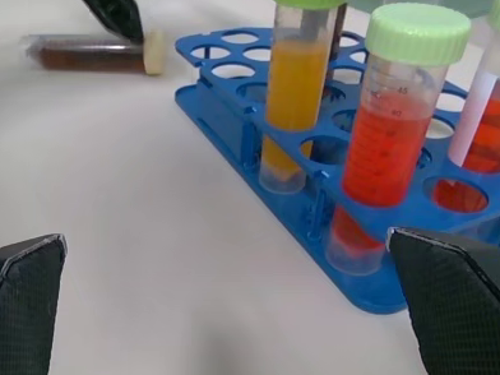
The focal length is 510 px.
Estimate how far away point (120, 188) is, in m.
0.291
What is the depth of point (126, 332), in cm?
21.2
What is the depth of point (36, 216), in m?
0.270
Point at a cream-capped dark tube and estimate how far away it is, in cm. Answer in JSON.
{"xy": [59, 52], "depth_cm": 39.7}
